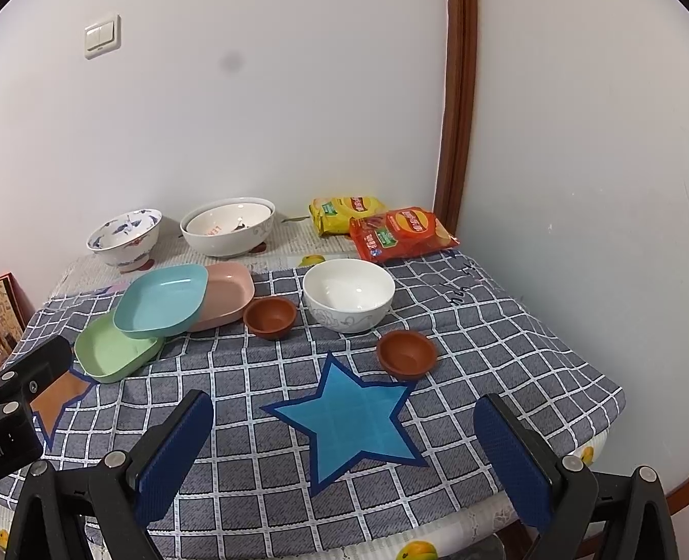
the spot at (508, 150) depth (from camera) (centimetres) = 57.0
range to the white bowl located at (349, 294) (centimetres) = 45.6
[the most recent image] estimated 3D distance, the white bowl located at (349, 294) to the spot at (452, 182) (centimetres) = 49.4
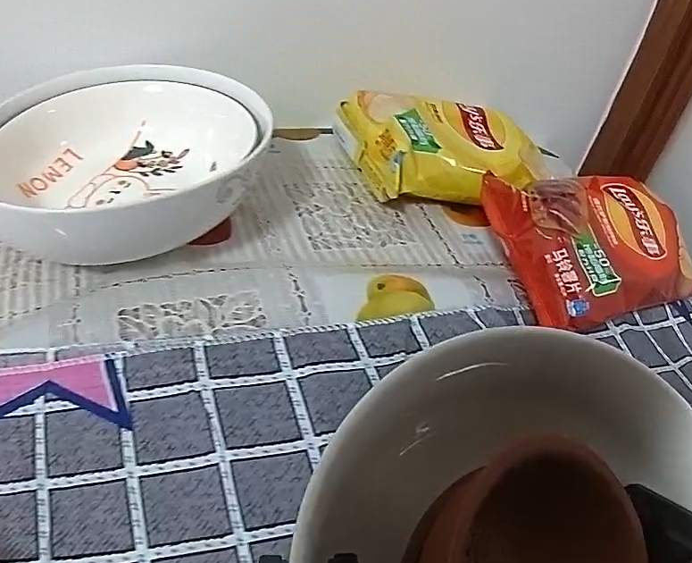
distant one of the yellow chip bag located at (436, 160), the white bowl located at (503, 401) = yellow chip bag
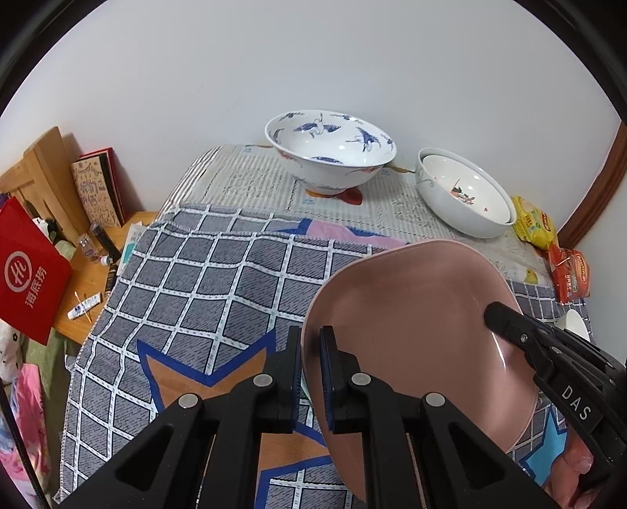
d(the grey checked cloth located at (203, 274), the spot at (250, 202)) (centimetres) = 12.8
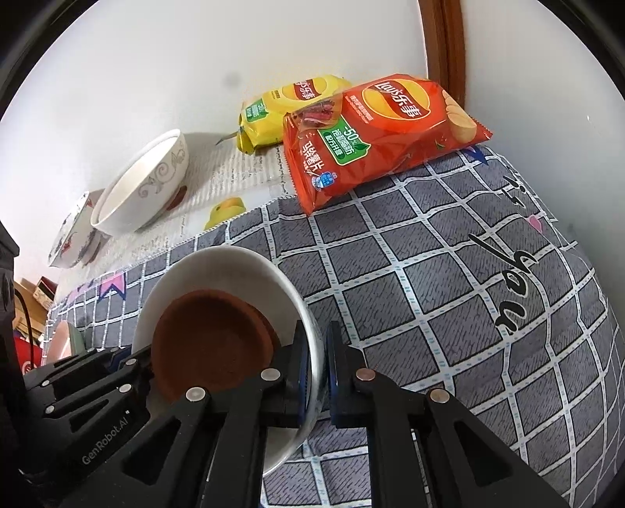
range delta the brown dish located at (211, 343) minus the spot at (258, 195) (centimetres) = -11.8
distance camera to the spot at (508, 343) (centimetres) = 10.1
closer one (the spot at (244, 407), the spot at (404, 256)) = spot at (244, 407)
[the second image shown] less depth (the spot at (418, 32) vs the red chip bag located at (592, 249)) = red chip bag located at (592, 249)
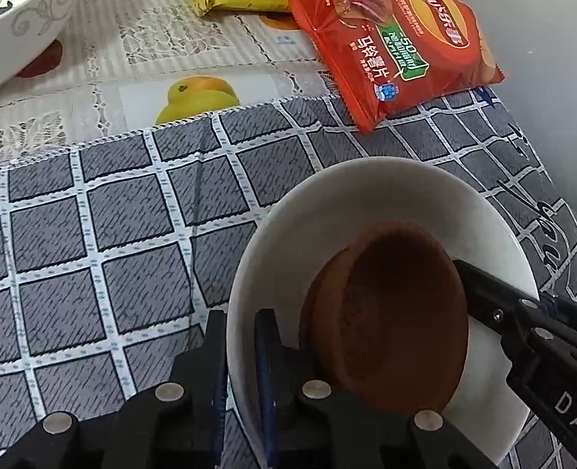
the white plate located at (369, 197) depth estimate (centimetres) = 13.4
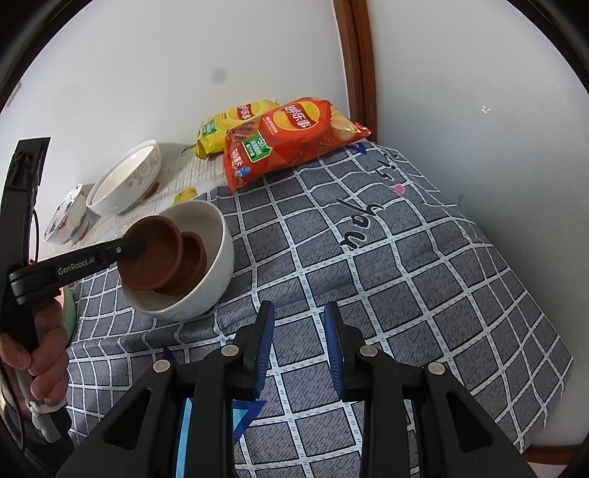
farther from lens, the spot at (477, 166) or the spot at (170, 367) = spot at (477, 166)
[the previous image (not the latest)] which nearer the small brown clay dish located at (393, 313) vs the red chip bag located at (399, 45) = small brown clay dish
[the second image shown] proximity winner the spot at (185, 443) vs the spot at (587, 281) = spot at (185, 443)
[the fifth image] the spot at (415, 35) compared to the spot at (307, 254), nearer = spot at (307, 254)
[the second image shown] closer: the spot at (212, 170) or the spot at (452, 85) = spot at (212, 170)
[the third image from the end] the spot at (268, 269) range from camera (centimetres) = 10.9
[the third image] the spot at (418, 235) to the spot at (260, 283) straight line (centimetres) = 22.3
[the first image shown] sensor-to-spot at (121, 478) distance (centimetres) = 5.3
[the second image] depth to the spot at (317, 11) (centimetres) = 41.4
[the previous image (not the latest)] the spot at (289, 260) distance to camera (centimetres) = 12.2
